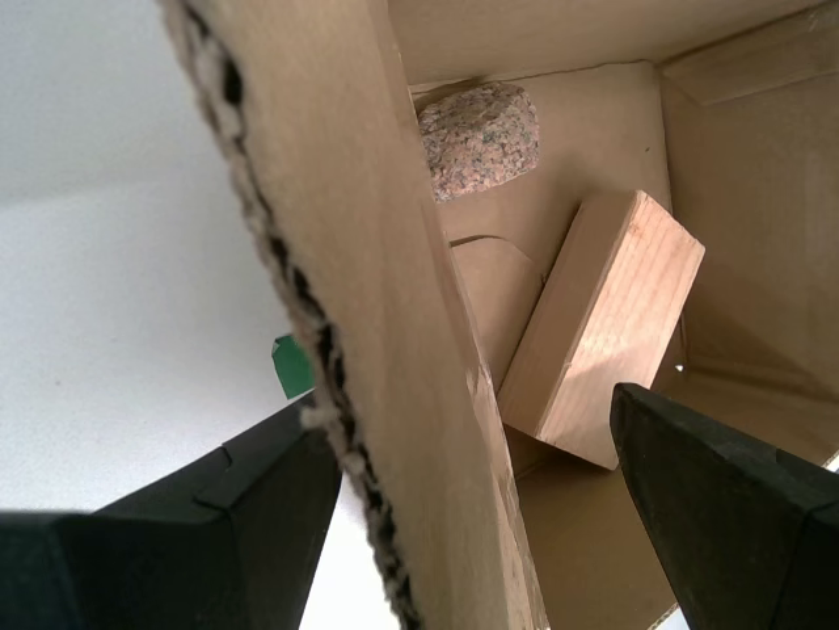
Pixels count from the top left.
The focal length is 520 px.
Find the rock in the camera frame (x right, y down, z forward) and report its coordinates in centimetres.
(2.1, -7.5, 20.2)
